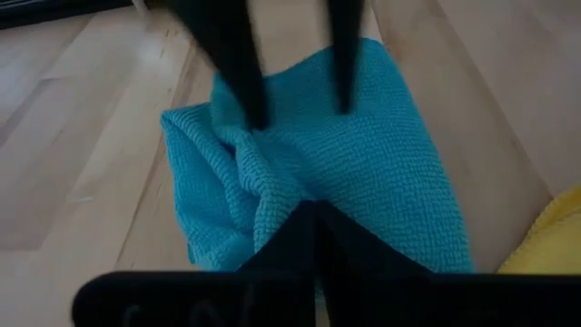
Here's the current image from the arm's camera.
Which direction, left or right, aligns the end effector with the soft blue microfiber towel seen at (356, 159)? right
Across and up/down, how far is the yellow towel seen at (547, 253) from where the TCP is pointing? right by 0.076 m; down by 0.006 m
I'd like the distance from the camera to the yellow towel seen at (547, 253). 0.098 m
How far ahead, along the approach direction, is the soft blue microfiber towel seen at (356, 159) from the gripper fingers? 0.009 m
